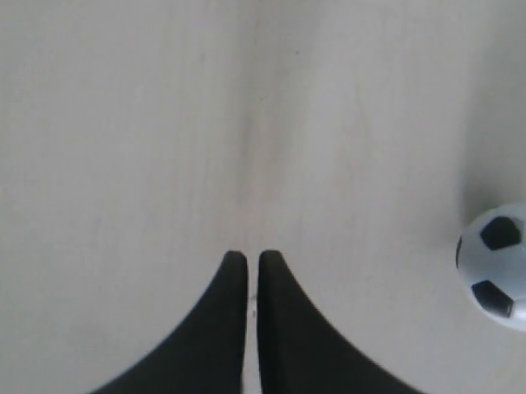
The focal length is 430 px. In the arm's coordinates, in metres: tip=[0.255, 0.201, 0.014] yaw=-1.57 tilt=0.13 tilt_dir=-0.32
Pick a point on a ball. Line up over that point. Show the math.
Ball: at (496, 246)
Where the gripper would land: (252, 253)
Error right in the image ≈ 0.063 m
Error up in the image ≈ 0.014 m
Image right, in the arm's axes = (cos(yaw), sin(yaw)) = (cos(-1.57), sin(-1.57)) = (0.001, -1.000)
Image up, in the arm's axes = (-sin(yaw), cos(yaw)) = (1.000, 0.001)
Move = error right × image right + error up × image up = 0.063 × (0.001, -1.000) + 0.014 × (1.000, 0.001) = (0.014, -0.063) m
New position = tip + move = (0.255, 0.201) + (0.014, -0.063) = (0.269, 0.138) m
Distance to move = √(0.014² + (-0.063)²) = 0.065 m
Lined up already (within 0.02 m)? 0.065 ≥ 0.02, so no
